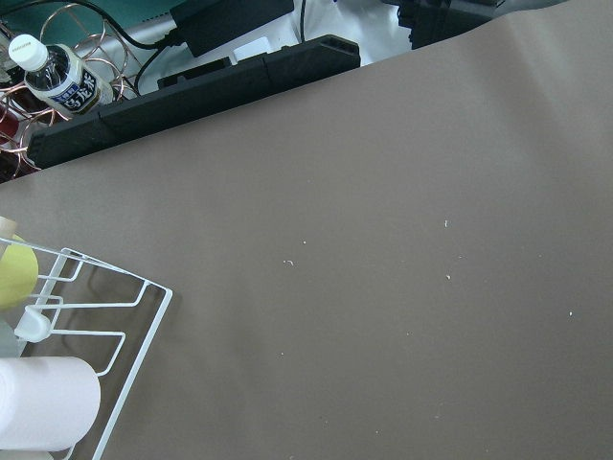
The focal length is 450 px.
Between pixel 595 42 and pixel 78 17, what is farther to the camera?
pixel 78 17

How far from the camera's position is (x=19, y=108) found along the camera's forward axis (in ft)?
1.934

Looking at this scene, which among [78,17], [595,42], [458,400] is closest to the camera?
[458,400]

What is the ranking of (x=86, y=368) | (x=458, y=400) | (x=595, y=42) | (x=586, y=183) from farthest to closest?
1. (x=595, y=42)
2. (x=586, y=183)
3. (x=458, y=400)
4. (x=86, y=368)

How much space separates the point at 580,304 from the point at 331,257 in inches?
9.60

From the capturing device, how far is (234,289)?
0.462 m

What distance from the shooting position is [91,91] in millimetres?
480

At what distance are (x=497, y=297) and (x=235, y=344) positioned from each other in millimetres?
264

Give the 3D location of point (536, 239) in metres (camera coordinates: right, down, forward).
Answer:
(0.230, 0.006, 0.446)

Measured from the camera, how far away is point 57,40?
593 millimetres

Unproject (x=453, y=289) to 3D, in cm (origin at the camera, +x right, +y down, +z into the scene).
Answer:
(14.5, 5.7, 44.1)

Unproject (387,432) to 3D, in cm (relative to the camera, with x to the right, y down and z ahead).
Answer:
(7.5, 18.7, 41.6)

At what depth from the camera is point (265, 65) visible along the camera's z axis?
466mm

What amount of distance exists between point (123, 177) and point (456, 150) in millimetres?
370

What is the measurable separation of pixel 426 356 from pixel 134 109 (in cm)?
39.0

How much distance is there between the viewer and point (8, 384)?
0.306 m

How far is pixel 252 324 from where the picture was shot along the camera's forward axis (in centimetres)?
45.2

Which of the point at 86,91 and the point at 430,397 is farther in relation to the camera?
the point at 86,91

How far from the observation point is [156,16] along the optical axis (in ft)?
2.121

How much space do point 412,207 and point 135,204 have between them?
0.302 meters

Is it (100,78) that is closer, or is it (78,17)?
(100,78)

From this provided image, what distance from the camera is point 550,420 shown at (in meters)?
0.406

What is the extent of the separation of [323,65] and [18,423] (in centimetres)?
42.8
